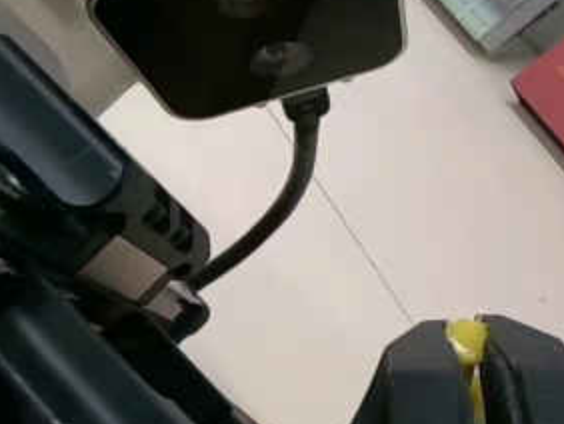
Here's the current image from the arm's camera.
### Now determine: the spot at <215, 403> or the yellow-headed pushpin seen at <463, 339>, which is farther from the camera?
The spot at <215, 403>

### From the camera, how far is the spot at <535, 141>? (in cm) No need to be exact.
57 cm

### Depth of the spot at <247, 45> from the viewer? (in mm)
113 mm

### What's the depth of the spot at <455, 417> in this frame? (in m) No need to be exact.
0.07 m

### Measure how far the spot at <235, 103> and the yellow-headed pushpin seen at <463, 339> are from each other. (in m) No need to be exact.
0.06 m

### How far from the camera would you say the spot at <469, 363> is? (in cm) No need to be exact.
8 cm

